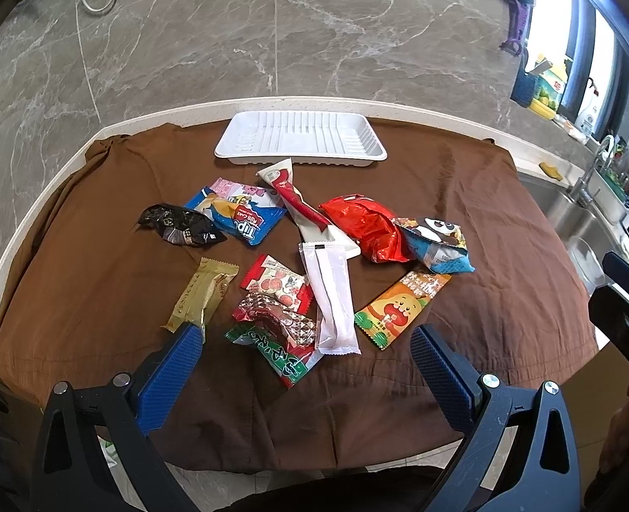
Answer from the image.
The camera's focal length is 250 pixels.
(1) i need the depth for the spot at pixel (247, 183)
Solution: 14.9 in
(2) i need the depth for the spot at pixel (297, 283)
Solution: 10.4 in
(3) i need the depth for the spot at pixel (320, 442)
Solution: 6.9 in
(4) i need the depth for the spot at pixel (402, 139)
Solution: 20.0 in
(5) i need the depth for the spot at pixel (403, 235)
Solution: 10.8 in
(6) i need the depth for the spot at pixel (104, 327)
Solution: 8.6 in
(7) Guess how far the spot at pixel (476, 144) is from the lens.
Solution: 22.2 in
